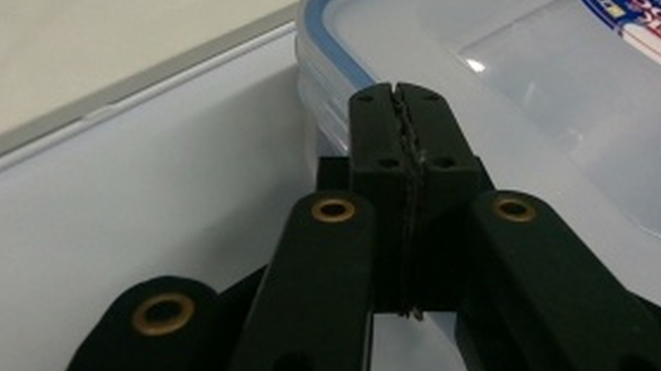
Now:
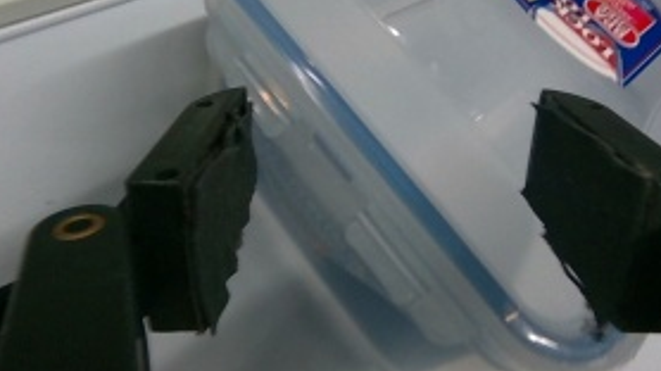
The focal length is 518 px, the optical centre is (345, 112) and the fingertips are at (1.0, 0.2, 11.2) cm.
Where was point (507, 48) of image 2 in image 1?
[594, 69]
